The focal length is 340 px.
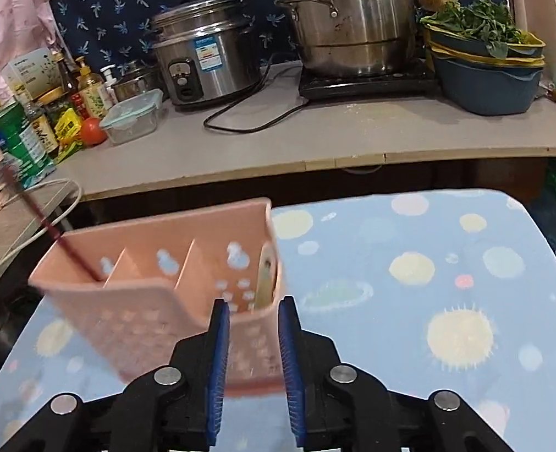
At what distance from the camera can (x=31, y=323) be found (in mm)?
377

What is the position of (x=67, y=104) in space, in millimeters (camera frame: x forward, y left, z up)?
(808, 606, 356)

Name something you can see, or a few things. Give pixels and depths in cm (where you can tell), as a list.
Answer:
- pale flat-handled utensil (264,281): 23.9 cm
- salmon-pink perforated plastic utensil holder (163,275)

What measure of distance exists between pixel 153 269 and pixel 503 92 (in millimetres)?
578

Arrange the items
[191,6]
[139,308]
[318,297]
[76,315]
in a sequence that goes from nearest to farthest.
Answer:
[139,308]
[76,315]
[318,297]
[191,6]

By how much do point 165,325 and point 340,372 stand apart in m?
0.156

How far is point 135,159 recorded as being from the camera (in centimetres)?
62.7

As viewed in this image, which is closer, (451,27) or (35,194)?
(451,27)

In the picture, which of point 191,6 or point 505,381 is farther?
point 191,6

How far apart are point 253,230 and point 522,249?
299mm

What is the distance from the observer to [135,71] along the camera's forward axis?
0.887 metres

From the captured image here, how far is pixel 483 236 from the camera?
13.14 inches

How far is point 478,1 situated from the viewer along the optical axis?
385mm

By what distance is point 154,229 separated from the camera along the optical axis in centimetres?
23.4

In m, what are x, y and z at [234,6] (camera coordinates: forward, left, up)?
(0.664, 0.092, 0.505)

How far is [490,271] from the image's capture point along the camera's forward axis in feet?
0.966

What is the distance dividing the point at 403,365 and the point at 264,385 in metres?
0.113

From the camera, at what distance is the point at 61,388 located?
0.936 ft
